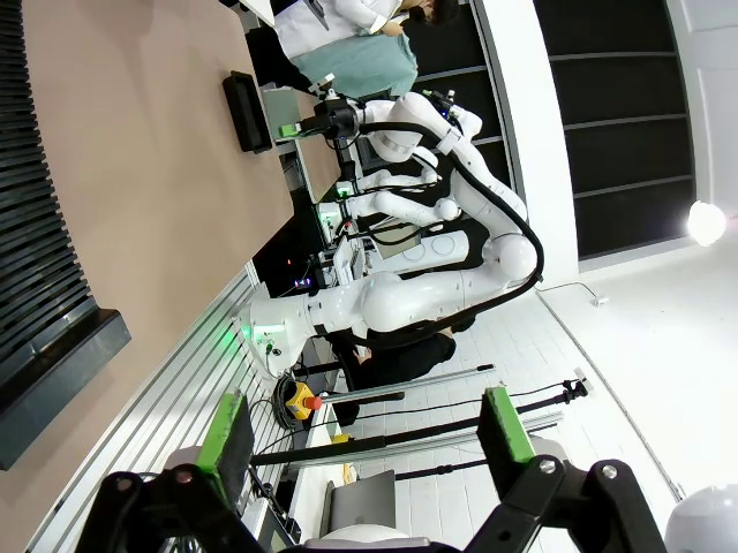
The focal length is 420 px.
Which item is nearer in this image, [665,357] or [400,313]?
[400,313]

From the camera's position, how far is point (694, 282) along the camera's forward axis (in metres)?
4.060

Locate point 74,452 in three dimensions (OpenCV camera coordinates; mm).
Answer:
(-243, 140, 264)

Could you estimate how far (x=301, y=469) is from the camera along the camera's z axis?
0.997m

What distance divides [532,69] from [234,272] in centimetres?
471.9

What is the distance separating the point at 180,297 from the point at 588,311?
477.1 cm

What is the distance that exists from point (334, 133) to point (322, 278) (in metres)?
1.296

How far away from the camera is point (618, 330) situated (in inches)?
152.08

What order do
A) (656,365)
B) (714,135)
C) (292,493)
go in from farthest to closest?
(714,135) > (656,365) > (292,493)

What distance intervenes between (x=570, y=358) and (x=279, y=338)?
3.588 metres

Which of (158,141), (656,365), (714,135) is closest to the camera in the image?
(158,141)

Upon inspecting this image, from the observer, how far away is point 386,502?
3.505 ft

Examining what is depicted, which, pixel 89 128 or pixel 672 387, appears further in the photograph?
pixel 672 387

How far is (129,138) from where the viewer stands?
17.04 inches

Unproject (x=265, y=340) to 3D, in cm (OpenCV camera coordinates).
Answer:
(-25.2, 14.2, 100.0)

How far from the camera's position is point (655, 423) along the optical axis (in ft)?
8.669

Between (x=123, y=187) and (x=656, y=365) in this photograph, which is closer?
(x=123, y=187)

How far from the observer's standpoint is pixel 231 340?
90.6cm

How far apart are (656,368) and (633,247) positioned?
2.619 m

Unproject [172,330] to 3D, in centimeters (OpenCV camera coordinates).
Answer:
(-23.7, 5.7, 46.6)

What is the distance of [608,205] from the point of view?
4.932 m

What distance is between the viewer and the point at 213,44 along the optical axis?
732mm

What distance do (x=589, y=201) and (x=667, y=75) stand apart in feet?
7.243
